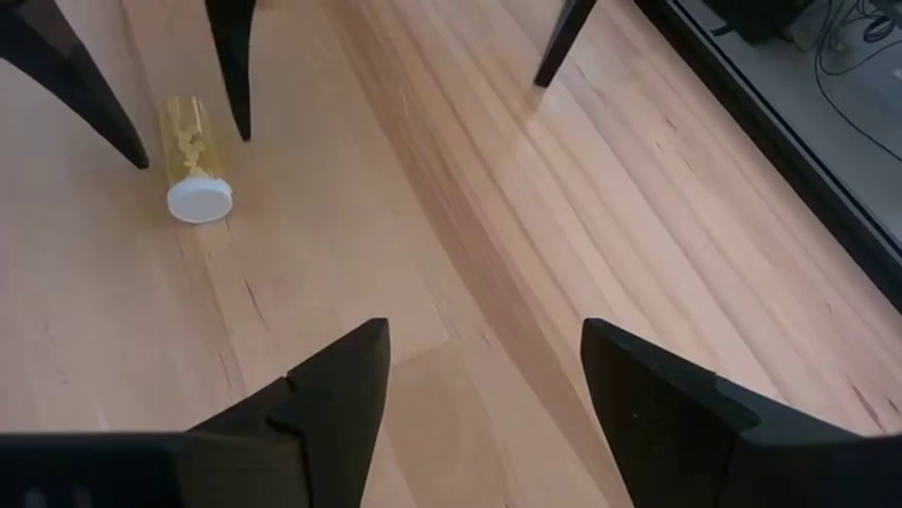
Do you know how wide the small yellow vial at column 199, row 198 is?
2.4 cm

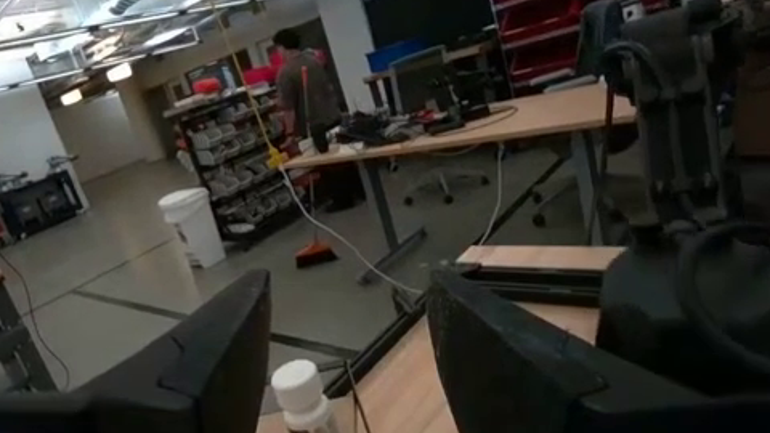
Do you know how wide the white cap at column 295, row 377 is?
3.4 cm

